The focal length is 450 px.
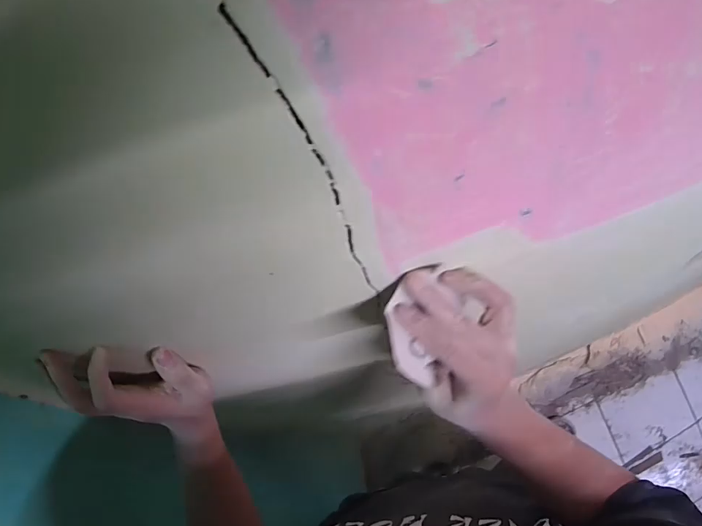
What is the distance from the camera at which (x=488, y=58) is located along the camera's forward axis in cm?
15.2

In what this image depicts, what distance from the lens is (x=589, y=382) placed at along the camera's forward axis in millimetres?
1312

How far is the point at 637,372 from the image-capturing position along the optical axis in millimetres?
1265

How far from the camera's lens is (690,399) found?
1.156m

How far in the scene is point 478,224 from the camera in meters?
0.279

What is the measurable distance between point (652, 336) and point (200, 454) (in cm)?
145.7

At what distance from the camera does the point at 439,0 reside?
4.84 inches

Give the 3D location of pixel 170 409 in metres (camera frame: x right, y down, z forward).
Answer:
(-0.149, 0.123, 0.337)

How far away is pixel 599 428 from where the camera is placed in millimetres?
1251

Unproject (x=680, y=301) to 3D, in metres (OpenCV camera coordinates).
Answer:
(1.156, 0.172, 1.283)

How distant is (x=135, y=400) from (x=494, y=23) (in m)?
0.342

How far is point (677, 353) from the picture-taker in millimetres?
1225

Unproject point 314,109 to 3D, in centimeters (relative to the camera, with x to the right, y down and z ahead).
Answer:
(-1.4, -5.5, 15.7)

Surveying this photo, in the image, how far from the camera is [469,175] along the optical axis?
0.223 metres
